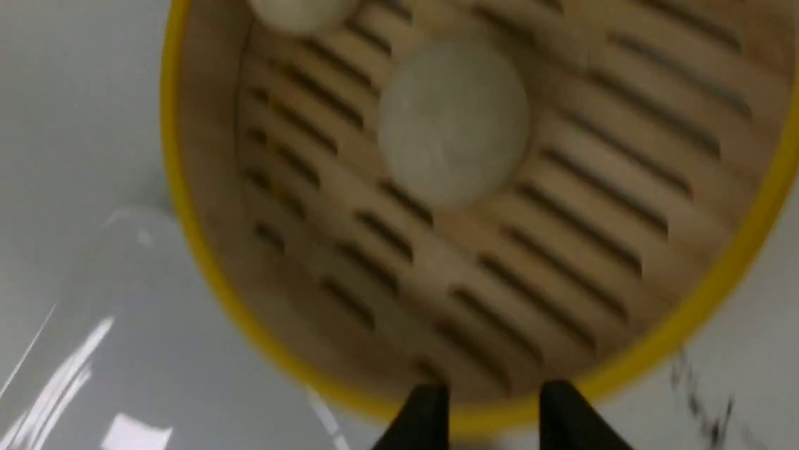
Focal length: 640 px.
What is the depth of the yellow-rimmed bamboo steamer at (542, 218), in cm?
22.8
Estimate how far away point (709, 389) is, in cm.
21.3
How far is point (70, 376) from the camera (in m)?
0.31
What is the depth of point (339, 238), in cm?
26.5
